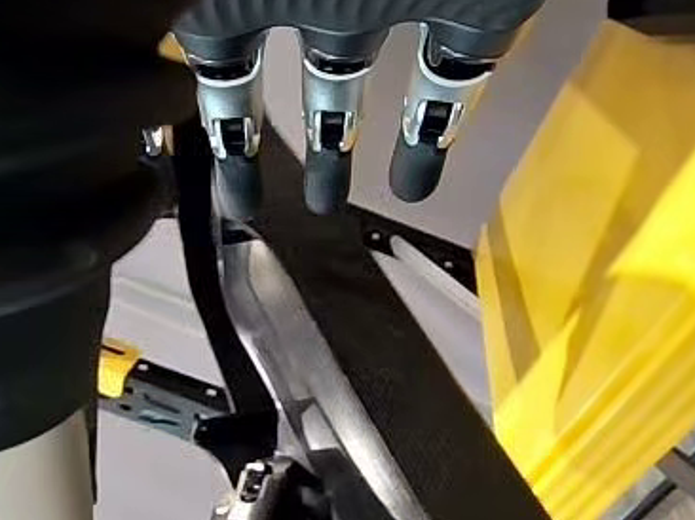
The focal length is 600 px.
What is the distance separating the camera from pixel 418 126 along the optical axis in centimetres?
16.2

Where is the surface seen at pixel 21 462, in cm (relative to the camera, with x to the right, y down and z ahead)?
(-4.5, 2.8, 7.8)

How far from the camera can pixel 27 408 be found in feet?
0.238

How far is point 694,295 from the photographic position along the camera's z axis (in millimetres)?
172

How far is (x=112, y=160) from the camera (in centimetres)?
6.1

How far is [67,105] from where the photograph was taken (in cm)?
5.3

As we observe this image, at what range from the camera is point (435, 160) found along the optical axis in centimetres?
17.0

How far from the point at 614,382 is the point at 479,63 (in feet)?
0.374

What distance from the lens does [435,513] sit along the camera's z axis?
6.20 inches

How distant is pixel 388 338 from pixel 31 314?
14.0 cm

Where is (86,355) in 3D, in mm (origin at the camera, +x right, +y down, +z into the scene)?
(-35, 13, 77)

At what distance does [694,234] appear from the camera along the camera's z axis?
0.590 feet

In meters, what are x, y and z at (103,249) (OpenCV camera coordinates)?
(-0.026, -0.001, 0.062)

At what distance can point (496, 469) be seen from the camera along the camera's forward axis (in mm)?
171
